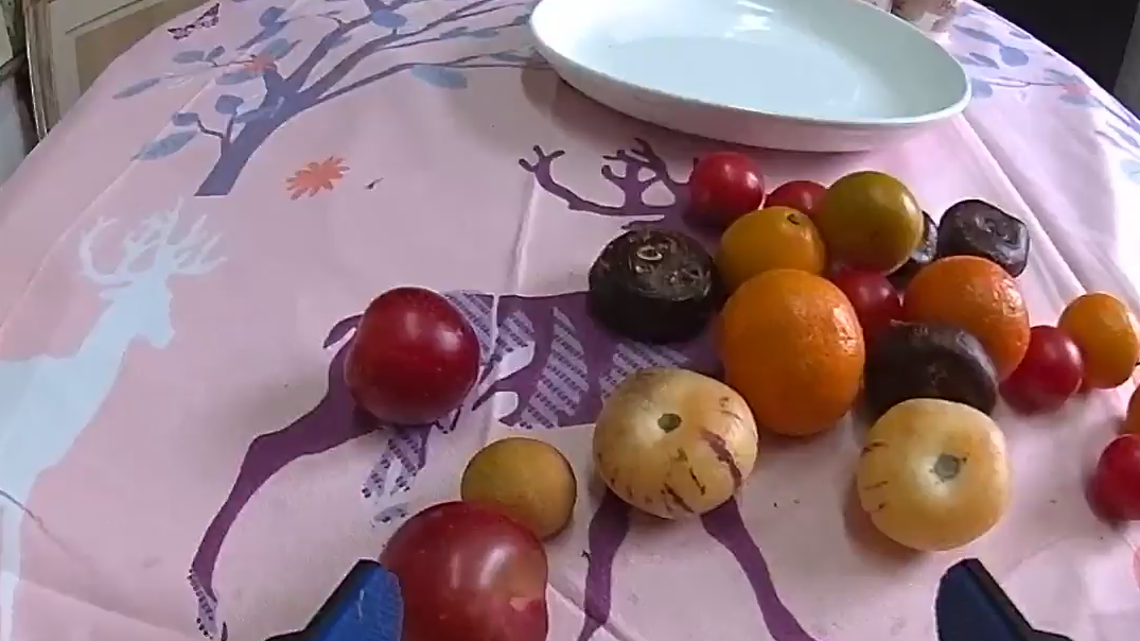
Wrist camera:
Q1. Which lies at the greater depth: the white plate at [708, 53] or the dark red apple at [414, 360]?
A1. the white plate

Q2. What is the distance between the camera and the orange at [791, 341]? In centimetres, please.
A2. 16.9 cm

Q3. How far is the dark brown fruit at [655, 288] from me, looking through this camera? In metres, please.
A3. 0.205 m

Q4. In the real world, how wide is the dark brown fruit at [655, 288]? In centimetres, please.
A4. 4.3 cm

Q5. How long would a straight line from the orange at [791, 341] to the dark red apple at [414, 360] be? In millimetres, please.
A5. 101 mm

